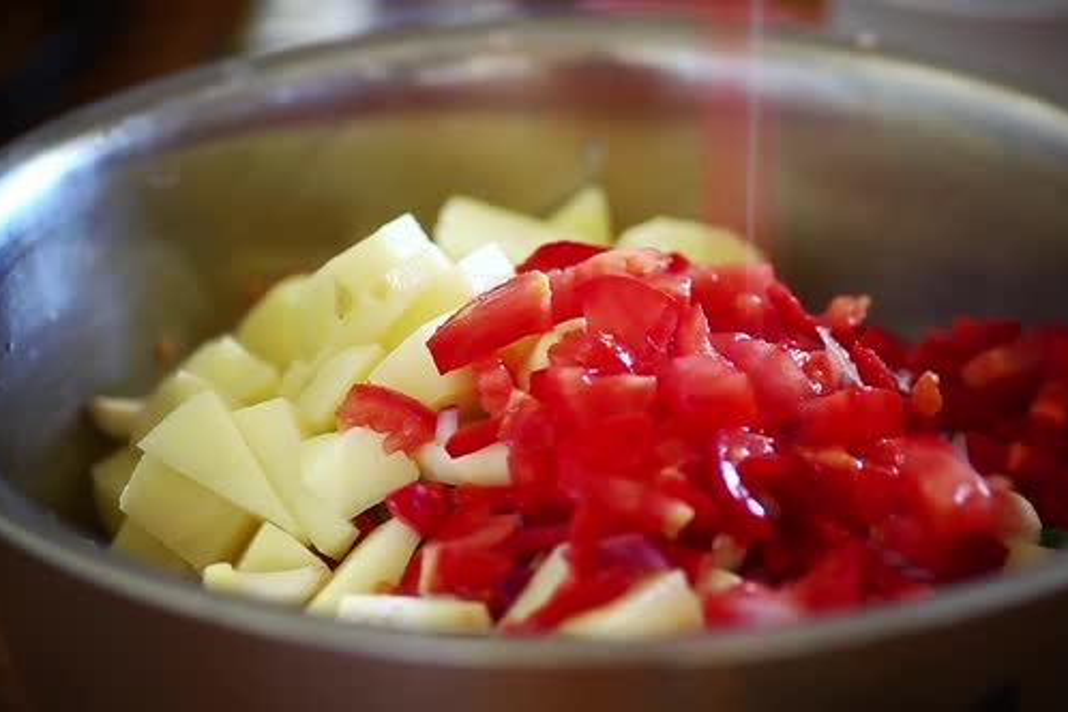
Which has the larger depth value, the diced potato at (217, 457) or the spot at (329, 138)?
the spot at (329, 138)
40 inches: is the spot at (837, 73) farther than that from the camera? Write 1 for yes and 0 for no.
0
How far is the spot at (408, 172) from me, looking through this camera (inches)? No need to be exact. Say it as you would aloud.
twenty-one inches
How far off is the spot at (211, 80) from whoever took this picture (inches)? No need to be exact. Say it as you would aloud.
twenty inches
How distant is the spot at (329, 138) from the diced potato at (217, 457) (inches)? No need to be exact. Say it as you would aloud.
five inches
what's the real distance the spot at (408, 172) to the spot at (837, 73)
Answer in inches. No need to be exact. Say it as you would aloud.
four inches
